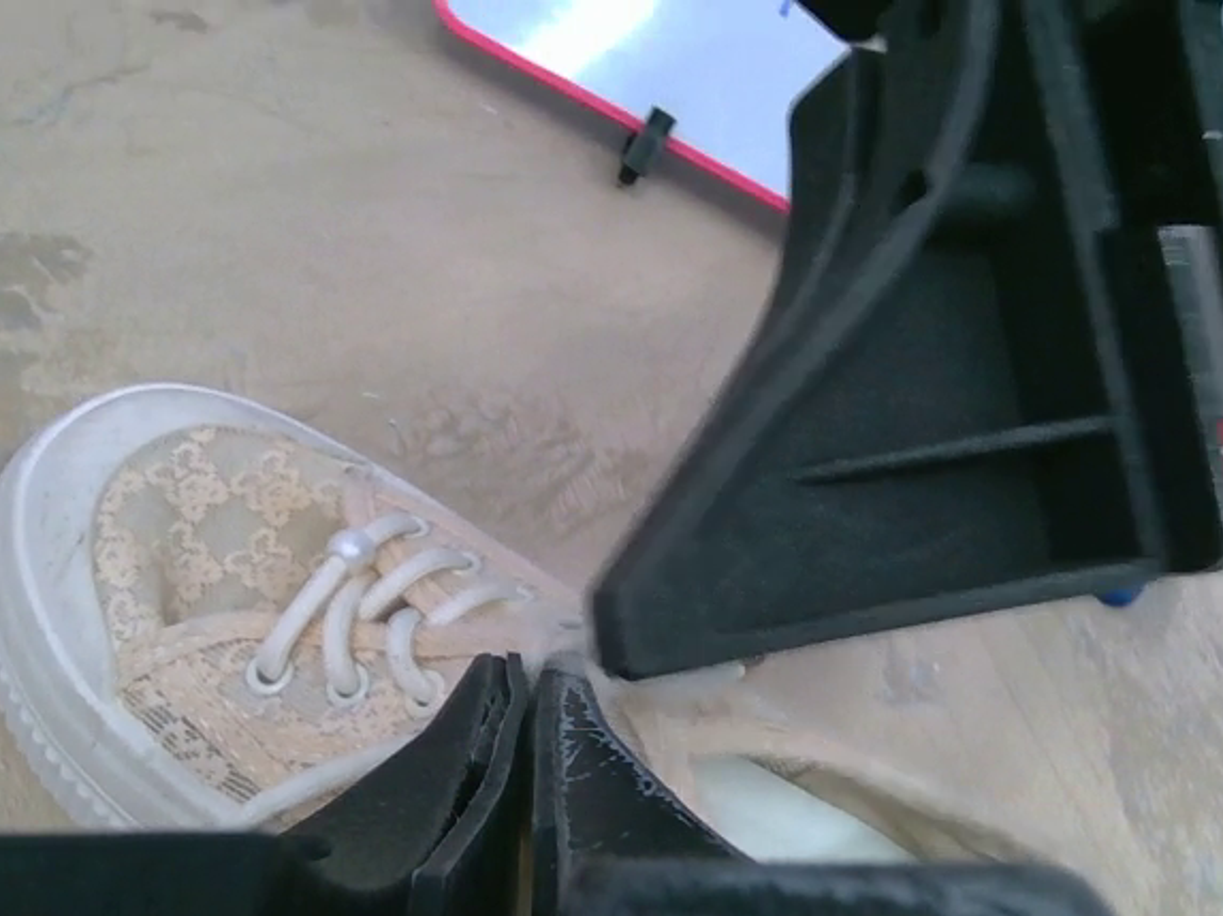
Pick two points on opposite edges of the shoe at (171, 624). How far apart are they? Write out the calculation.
True size: about 9.3 cm
Endpoints: (15, 734), (388, 473)
Size in the image = sqrt((388 - 15)^2 + (734 - 473)^2) = 455 px
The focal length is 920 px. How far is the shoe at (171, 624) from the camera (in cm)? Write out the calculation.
Depth = focal length * true size / size in the image = 920 * 9.3 / 455 = 18.8 cm
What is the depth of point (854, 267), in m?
0.14
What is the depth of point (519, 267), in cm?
37.0
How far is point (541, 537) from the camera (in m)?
0.29
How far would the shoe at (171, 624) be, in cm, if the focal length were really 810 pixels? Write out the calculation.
Depth = focal length * true size / size in the image = 810 * 9.3 / 455 = 16.6 cm
